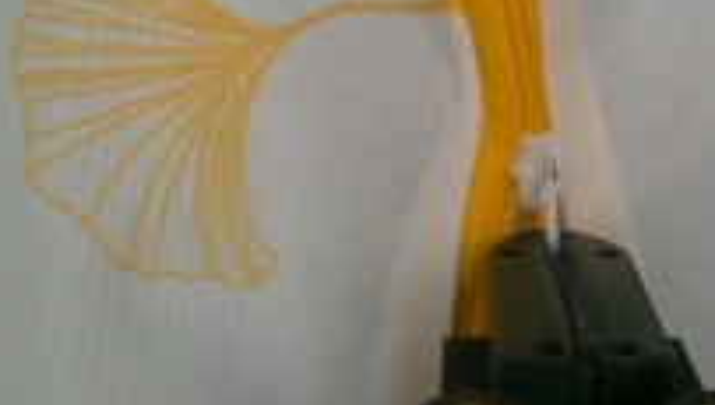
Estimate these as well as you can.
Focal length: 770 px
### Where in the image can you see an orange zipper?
(501, 33)

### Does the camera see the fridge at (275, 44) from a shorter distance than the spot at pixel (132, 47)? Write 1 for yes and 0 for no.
I'd need a view that shows the fridge, and this one doesn't.

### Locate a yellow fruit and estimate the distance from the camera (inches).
I can't see the yellow fruit here.

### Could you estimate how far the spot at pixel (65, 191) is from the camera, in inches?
Depth: 4.7 inches.

